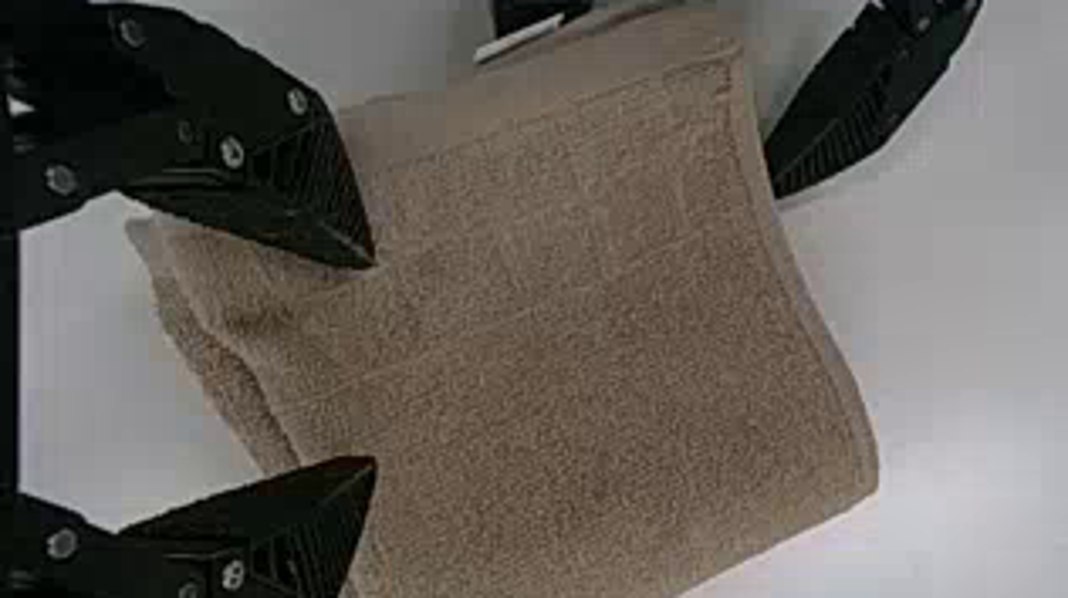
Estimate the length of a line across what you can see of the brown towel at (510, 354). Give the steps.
Real size ≈ 16.4 cm
Edge pixels: (305, 462), (775, 217)
Size in the image = √((775 - 305)² + (462 - 217)²) = 530 px
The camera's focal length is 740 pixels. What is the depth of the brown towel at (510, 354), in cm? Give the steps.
Distance = focal length · real size / size in the image = 740 · 16.4 / 530 = 22.9 cm
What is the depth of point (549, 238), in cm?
21.9
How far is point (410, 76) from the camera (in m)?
0.252
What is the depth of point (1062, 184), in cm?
33.8
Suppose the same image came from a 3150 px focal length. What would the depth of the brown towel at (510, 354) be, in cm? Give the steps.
Distance = focal length · real size / size in the image = 3150 · 16.4 / 530 = 97.5 cm
